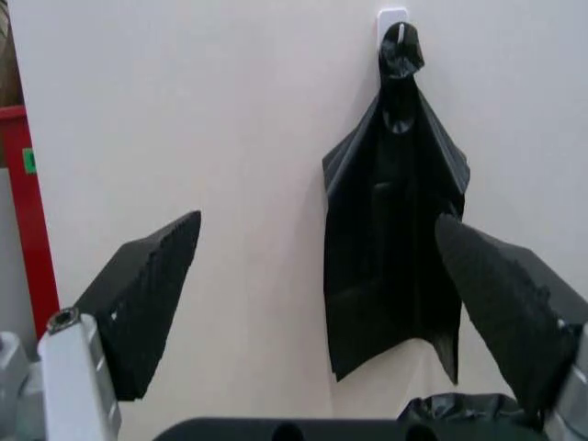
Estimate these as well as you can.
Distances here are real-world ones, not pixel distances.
Let me check the distance from the point at x=473, y=80 to the point at x=336, y=185.

About 26.9 cm

Is it more than 60 cm from the camera to the point at x=158, y=29? Write 1 for yes and 0 for no.

0

How far away from the viewer does the point at x=485, y=41 sit?

About 48.6 cm

How far apart are the point at x=77, y=214 and the point at x=557, y=25 in real space, point to point?

About 83.3 cm

Let me know whether the point at x=514, y=36 is farther from the camera than 90 cm. Write 1 for yes and 0 for no.

0

For this image, determine the depth of the point at x=557, y=25.

About 48.6 cm

depth of the point at x=336, y=185

About 46.9 cm

